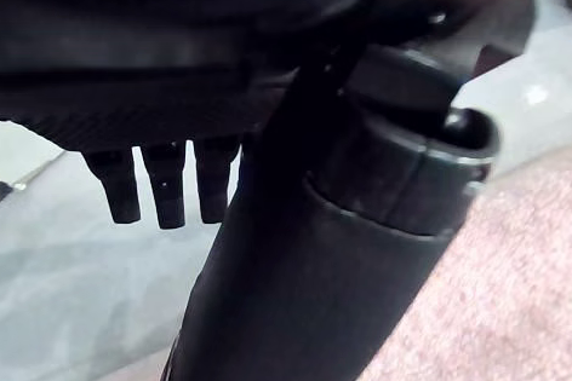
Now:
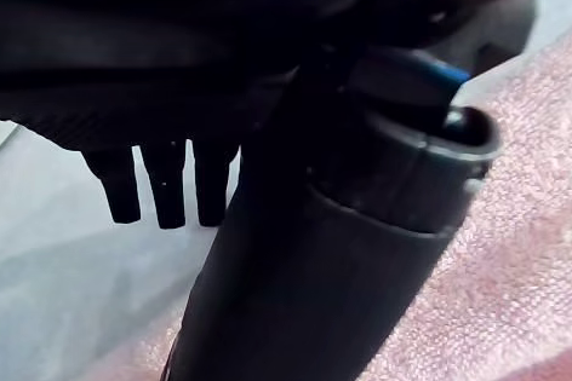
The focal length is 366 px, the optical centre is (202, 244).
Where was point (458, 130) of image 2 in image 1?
on the gripper
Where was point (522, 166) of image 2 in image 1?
out of view
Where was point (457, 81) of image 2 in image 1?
on the gripper
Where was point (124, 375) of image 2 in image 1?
hidden
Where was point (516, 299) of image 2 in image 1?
out of view
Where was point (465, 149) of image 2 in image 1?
on the gripper
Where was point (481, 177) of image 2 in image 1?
on the gripper
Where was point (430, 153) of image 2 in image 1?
on the gripper
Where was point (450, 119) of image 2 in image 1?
on the gripper
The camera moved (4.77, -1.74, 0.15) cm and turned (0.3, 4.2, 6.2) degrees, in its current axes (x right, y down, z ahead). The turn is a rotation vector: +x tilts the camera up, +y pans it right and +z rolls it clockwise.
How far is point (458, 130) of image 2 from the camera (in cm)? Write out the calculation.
In image 1: it moves with the camera, so can't triangulate
Depth ~ 5.0 cm
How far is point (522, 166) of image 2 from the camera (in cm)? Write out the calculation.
In image 1: out of view, so can't triangulate
Depth ~ 12.8 cm
